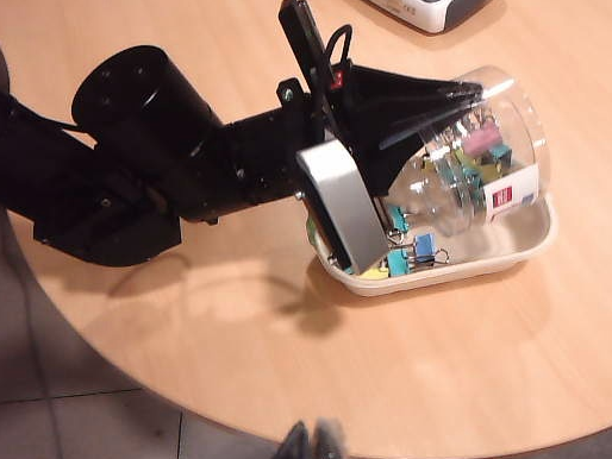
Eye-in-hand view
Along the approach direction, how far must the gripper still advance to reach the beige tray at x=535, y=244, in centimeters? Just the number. 29
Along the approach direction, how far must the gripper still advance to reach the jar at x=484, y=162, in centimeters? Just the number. 24
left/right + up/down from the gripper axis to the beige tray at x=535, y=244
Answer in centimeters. right 14, down 15
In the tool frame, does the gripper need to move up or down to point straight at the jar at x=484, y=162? down
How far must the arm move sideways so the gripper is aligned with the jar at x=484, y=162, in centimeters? right 8
